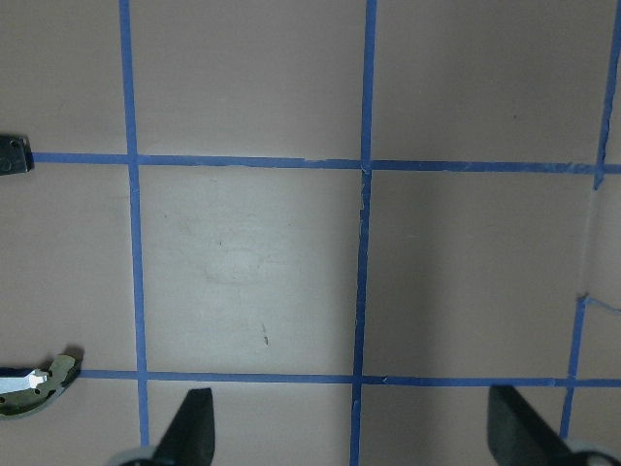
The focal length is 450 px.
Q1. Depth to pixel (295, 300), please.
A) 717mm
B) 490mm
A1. B)

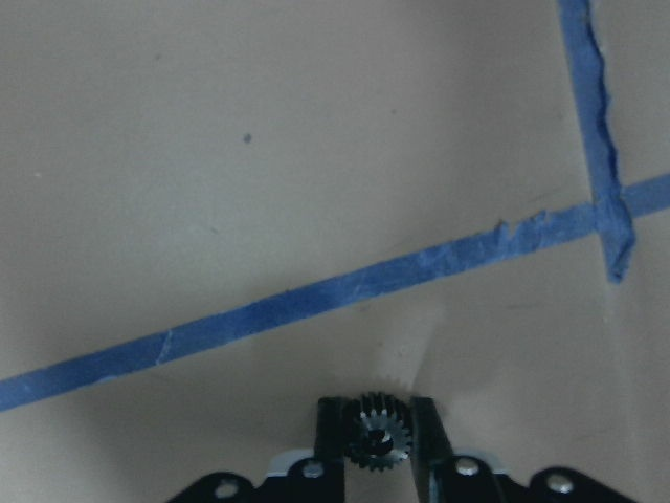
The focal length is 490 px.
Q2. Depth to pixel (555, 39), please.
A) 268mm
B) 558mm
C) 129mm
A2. C)

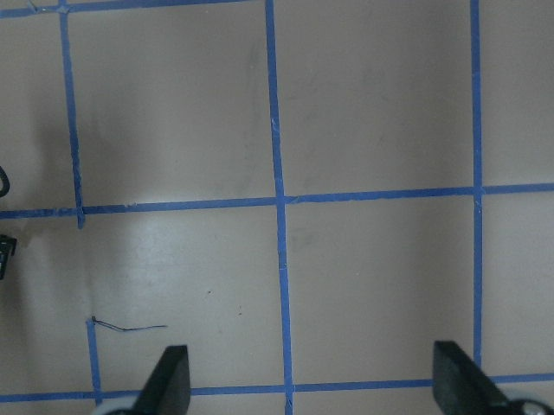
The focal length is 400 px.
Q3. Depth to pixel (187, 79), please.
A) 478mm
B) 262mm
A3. A)

